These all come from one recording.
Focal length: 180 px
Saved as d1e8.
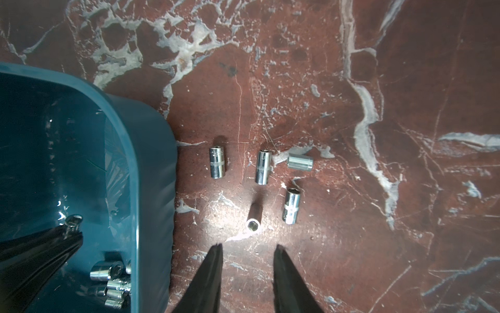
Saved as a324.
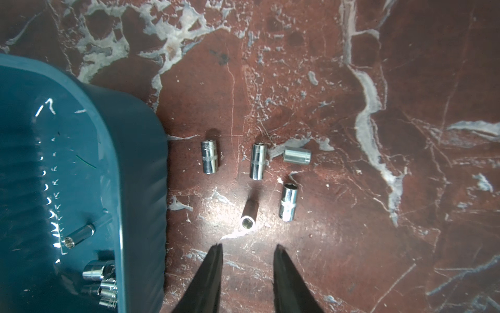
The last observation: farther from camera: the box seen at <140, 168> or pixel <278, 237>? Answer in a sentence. Between the box seen at <140, 168> and pixel <278, 237>, the object deeper in the scene is pixel <278, 237>.
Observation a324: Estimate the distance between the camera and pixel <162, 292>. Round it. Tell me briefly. The distance between the lens and pixel <162, 292> is 0.18 meters.
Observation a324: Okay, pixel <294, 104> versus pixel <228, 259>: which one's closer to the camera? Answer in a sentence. Of pixel <294, 104> and pixel <228, 259>, the one in front from the camera's view is pixel <294, 104>.
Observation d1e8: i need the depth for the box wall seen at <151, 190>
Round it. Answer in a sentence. The estimated depth of the box wall seen at <151, 190> from the camera is 0.11 meters.
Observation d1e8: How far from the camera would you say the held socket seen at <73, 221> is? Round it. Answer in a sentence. By my estimate, the held socket seen at <73, 221> is 0.16 meters from the camera.
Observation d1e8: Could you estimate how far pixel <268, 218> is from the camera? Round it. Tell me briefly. Pixel <268, 218> has a depth from the camera of 0.16 meters.
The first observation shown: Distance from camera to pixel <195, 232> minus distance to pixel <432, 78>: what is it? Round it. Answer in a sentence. With pixel <432, 78> set to zero depth, pixel <195, 232> sits at 0.06 meters.
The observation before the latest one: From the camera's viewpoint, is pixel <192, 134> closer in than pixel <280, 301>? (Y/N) N.
